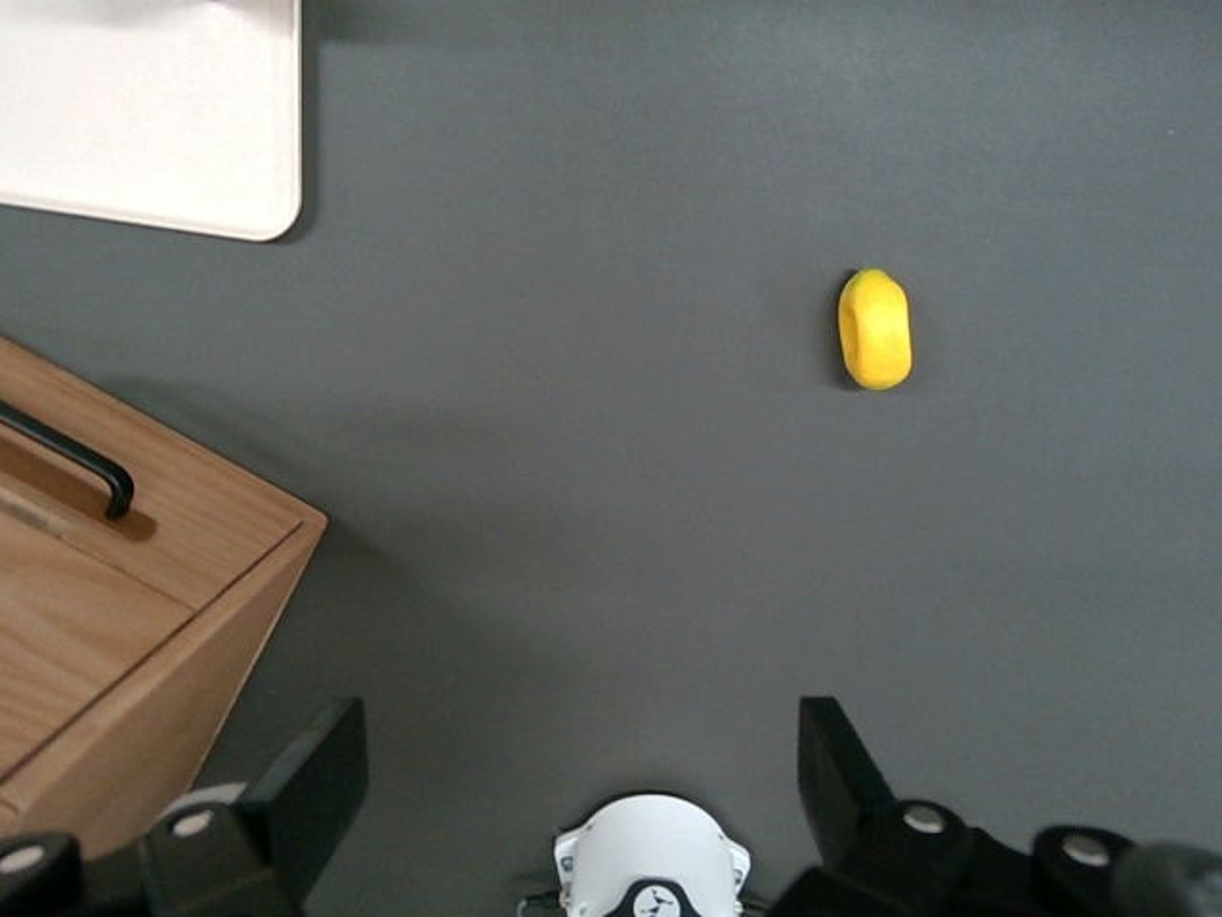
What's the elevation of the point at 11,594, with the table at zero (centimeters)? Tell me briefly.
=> Its height is 22cm.
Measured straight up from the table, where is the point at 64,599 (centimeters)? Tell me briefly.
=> It's 20cm up.
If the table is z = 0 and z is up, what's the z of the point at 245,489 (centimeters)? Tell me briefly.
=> It's 3cm up.
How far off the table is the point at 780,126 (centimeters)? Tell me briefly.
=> It's 0cm up.
